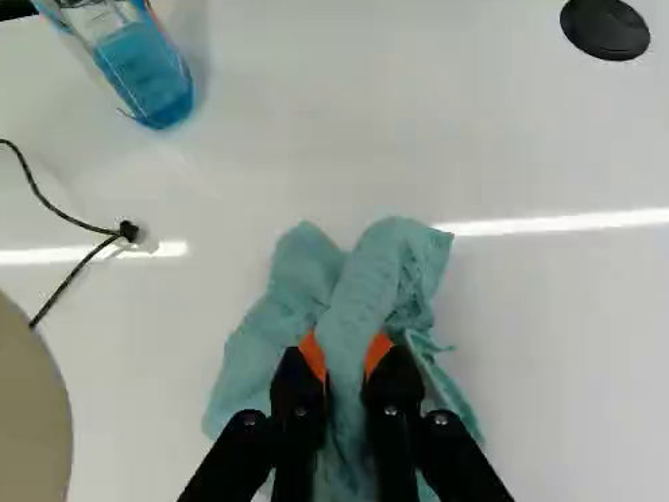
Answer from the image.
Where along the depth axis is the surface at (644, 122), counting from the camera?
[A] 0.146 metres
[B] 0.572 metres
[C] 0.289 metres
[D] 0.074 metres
C

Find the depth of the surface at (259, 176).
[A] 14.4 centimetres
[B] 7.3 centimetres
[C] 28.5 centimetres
C

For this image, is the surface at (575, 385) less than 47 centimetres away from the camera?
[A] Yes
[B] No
A

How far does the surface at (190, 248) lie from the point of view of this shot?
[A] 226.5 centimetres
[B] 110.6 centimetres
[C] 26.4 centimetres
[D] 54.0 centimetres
C

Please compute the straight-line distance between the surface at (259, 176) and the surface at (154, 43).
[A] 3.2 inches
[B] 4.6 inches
B

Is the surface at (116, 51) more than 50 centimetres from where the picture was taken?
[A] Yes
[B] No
B

